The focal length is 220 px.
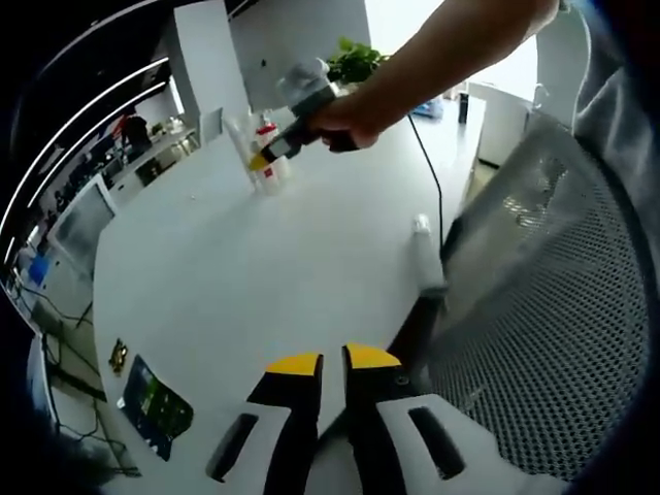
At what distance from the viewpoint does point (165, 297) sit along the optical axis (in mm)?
279

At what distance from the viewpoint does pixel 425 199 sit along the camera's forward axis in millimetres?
348

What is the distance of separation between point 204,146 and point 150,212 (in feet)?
1.796

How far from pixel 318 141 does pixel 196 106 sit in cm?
255.1

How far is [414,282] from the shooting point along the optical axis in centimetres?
24.8

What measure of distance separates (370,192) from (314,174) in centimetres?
14.2

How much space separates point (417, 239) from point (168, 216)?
23.28 inches

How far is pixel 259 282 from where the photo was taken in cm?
28.0

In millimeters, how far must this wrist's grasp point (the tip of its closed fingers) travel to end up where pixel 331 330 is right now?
107

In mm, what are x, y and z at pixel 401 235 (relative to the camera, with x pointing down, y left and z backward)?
(-17, -96, -301)

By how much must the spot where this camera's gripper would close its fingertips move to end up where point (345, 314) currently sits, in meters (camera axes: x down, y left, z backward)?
(0.023, -0.016, -0.110)

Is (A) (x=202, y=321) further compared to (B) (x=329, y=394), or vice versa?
(A) (x=202, y=321)

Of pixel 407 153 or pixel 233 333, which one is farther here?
pixel 407 153

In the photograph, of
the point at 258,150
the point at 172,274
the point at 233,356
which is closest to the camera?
the point at 233,356

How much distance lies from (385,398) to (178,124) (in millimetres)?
5306

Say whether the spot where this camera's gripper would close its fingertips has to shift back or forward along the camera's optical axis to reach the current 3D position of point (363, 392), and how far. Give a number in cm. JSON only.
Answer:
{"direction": "back", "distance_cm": 5.7}

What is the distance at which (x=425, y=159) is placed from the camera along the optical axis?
449mm

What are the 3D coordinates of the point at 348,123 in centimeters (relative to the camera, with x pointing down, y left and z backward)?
(-15.0, -1.7, -23.4)

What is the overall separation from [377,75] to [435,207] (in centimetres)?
22.6

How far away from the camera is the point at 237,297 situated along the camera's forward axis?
0.267 meters

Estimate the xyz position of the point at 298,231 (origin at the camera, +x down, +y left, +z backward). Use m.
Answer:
(-0.025, 0.055, -0.335)

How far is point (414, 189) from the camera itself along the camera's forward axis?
0.373m

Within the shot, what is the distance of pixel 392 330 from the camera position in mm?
214

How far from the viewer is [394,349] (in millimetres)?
201

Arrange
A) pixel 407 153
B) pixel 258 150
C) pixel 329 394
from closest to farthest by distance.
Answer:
pixel 329 394
pixel 258 150
pixel 407 153

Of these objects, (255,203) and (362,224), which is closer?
(362,224)

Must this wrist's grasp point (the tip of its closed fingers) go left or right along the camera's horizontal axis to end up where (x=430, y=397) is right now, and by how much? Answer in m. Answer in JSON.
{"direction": "right", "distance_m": 0.035}
